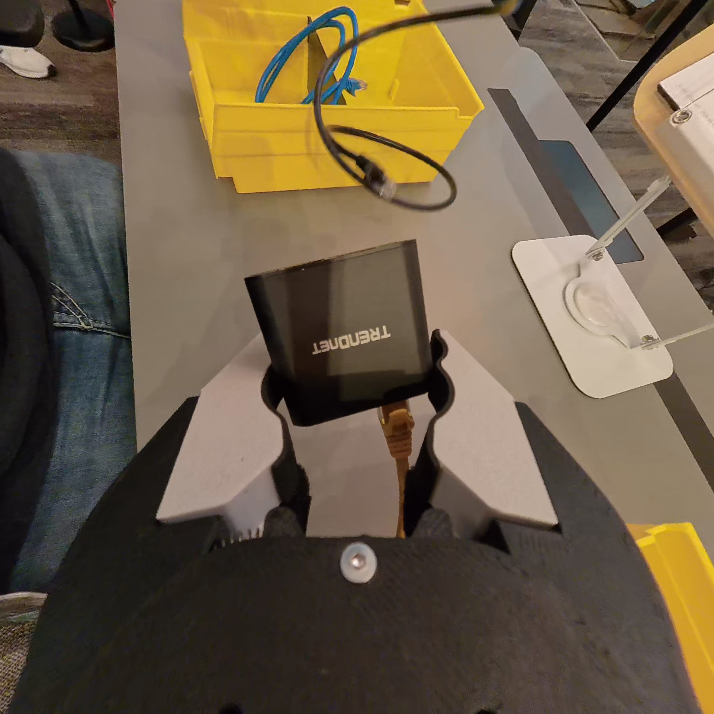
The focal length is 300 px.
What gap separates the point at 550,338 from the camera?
0.374m

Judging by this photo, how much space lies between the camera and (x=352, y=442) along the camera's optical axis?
11.17 inches

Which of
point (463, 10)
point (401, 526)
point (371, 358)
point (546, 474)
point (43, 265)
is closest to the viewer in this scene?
point (546, 474)

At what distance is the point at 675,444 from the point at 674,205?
7.570ft

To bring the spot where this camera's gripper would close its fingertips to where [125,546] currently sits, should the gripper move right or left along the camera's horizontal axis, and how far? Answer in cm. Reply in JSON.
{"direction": "left", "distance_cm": 4.3}

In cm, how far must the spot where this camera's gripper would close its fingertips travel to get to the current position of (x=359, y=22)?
47.9

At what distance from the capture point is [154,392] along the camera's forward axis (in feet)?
0.868

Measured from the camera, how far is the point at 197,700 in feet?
0.121

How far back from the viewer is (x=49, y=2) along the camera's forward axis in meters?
1.347

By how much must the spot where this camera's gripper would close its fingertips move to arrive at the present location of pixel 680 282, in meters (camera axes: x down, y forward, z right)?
(-0.100, 0.309, 0.498)

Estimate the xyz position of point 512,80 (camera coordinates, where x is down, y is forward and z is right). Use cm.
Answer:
(-52.5, 56.8, 29.4)

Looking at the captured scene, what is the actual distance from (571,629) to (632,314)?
512 mm

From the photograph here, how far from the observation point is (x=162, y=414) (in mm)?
260

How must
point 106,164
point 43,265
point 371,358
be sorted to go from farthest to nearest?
point 106,164, point 43,265, point 371,358

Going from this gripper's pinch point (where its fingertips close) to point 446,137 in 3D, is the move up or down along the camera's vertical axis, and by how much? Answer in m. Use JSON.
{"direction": "up", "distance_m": 0.243}

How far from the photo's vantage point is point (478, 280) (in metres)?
0.383

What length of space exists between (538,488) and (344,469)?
0.228 metres

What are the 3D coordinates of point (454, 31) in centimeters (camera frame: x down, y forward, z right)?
(-64.2, 59.1, 19.2)

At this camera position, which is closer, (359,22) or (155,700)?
(155,700)

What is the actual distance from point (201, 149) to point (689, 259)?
7.848 ft

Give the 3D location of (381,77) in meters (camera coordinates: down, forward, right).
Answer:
(-0.418, 0.448, 0.037)

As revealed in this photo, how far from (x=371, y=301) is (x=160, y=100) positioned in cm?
49.3

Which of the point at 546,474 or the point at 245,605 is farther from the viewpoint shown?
the point at 546,474

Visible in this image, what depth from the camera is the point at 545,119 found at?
0.544m

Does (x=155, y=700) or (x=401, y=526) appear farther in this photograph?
(x=401, y=526)

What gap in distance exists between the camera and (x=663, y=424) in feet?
1.188

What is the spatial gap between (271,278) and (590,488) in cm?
9.4
